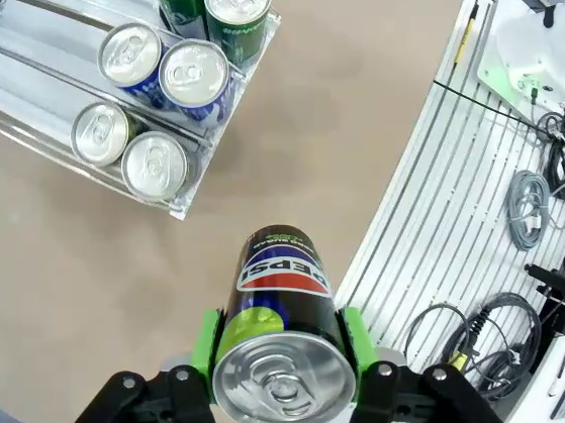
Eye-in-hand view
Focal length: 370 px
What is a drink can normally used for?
Holding a beverage
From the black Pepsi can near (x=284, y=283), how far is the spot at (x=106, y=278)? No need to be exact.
roughly 333 millimeters
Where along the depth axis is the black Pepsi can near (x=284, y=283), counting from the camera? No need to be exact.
roughly 137 millimeters
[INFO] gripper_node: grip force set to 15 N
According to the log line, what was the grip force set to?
15 N
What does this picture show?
A gripper with green fingertips holds a dark Pepsi can above a brown floor, with more cans on a rack and a ribbed metal surface with coiled cables nearby.
